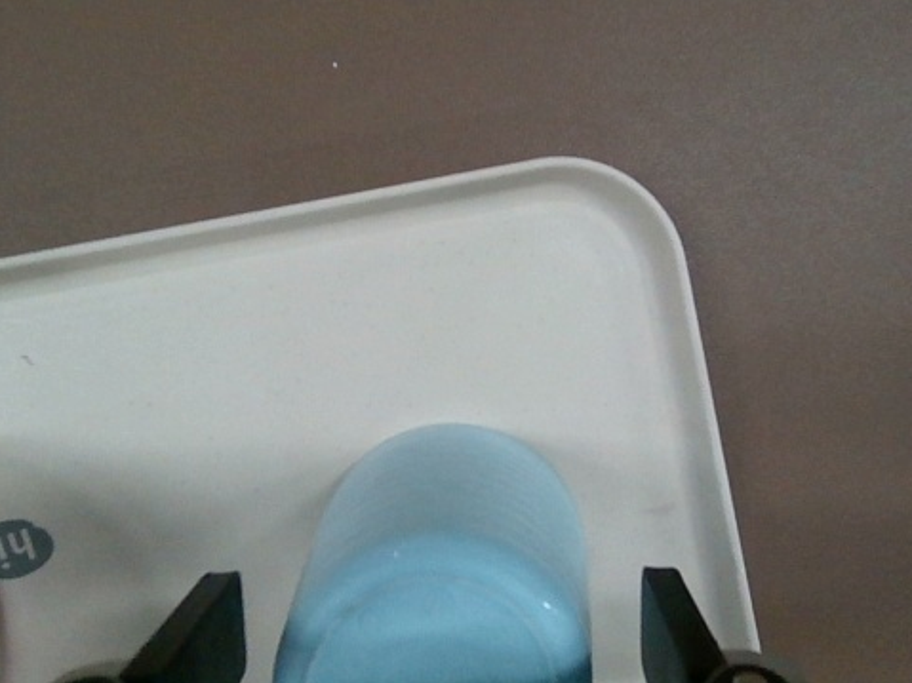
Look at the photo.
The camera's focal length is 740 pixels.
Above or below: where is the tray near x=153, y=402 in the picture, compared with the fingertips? Above.
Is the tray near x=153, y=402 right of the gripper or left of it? left
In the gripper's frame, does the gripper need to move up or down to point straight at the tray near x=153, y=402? up
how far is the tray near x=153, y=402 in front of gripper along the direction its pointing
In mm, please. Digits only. 45
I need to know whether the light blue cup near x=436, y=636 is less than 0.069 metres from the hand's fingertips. Yes.
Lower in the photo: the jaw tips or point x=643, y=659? Point x=643, y=659.
